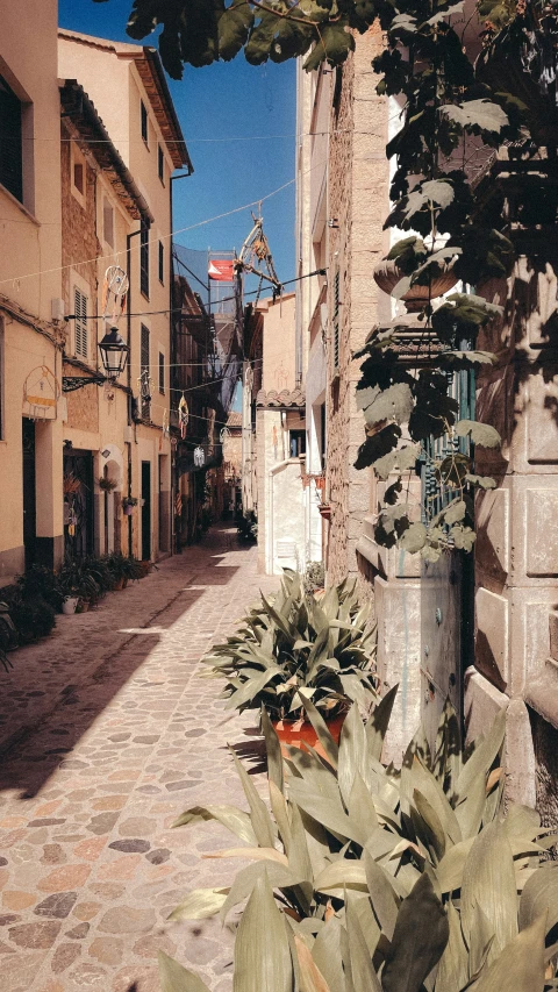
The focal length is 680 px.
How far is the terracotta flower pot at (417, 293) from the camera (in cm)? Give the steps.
Opposite edges: (373, 272), (458, 281)
Physical size: about 38.9 cm
Size in pixels = sqrt((458 - 373)^2 + (281 - 272)^2) = 85 px
Distance = focal length * physical size / size in pixels = 680 * 38.9 / 85 = 311.2 cm
